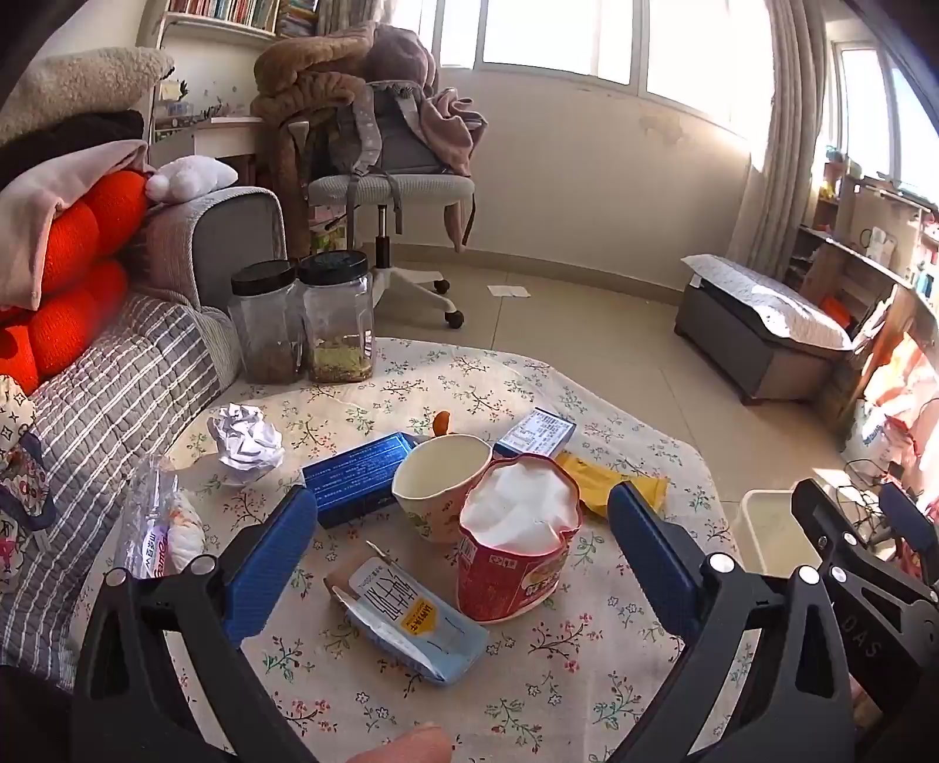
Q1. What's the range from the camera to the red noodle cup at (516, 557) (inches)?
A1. 7.9 in

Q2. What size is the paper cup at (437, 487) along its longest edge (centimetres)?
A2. 8.5 cm

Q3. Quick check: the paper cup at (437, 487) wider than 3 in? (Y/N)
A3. N

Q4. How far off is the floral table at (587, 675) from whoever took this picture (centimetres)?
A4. 19.4 cm

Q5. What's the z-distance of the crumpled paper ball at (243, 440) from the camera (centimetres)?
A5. 30.9 cm

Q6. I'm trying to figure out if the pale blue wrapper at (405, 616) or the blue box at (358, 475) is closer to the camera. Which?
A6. The pale blue wrapper

